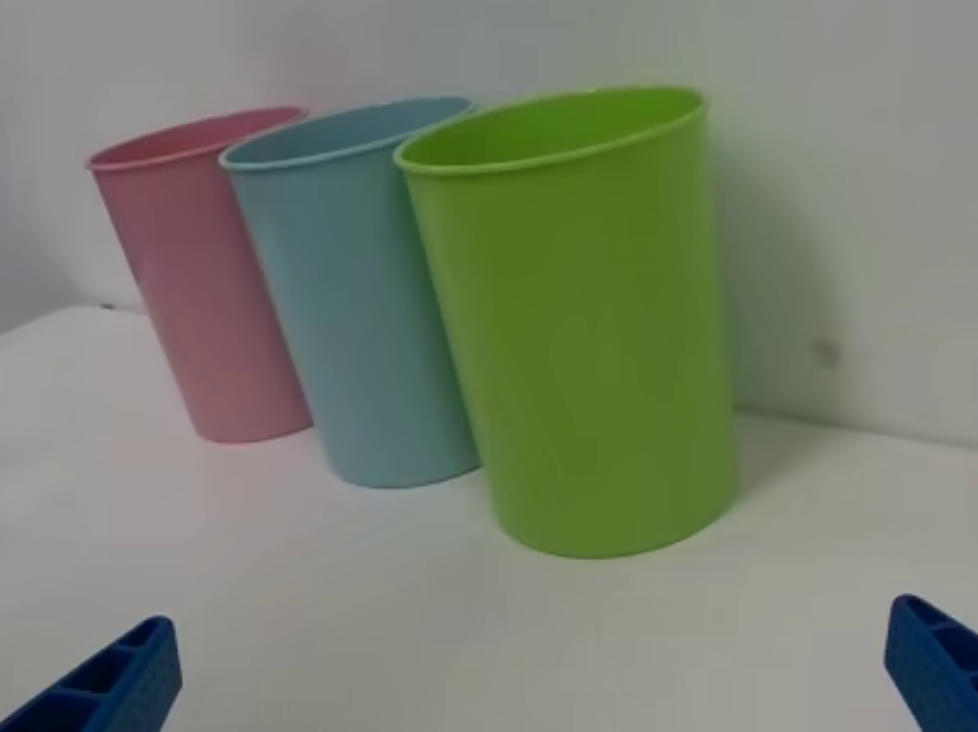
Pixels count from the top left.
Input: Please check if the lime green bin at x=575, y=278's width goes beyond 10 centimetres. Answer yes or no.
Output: yes
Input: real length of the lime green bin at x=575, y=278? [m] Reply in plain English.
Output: Lengthwise, the lime green bin at x=575, y=278 comes in at around 0.270 metres.
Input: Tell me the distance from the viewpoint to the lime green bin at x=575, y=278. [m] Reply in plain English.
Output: From where the picture was taken, the lime green bin at x=575, y=278 is about 0.456 metres away.
